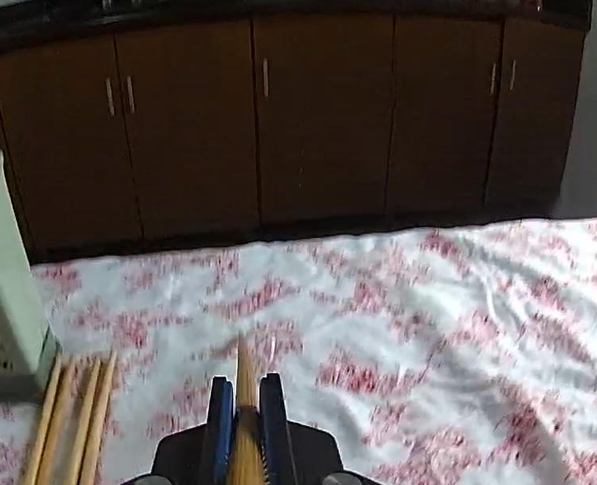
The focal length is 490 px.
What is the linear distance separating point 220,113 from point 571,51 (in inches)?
47.66

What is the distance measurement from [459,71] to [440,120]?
0.168 m

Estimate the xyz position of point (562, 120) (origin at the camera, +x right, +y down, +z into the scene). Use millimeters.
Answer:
(954, -441, 1554)

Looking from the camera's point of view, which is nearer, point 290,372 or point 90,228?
point 290,372

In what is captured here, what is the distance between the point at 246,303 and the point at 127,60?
3.619 feet

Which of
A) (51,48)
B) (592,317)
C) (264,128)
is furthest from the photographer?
(264,128)

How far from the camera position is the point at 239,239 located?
5.129 ft

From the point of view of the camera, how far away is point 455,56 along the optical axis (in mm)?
1381

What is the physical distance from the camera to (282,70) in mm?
1318

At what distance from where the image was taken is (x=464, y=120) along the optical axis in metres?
1.492

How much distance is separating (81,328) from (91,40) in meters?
1.115

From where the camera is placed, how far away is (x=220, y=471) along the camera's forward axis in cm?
8.4

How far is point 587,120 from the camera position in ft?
4.933

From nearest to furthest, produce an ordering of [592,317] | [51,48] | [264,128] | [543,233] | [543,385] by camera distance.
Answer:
1. [543,385]
2. [592,317]
3. [543,233]
4. [51,48]
5. [264,128]

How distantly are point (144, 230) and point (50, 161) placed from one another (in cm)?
36.5

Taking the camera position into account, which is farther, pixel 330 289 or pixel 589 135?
pixel 589 135

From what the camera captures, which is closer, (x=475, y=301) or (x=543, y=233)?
(x=475, y=301)

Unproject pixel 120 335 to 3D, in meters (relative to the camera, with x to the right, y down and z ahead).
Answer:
(-0.118, 0.062, 0.310)

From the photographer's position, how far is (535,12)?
1.352 meters

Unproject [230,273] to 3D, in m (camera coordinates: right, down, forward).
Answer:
(-0.052, 0.024, 0.377)

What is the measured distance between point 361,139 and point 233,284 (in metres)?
1.179

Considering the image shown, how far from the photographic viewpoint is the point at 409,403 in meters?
0.270

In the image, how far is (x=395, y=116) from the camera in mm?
1447
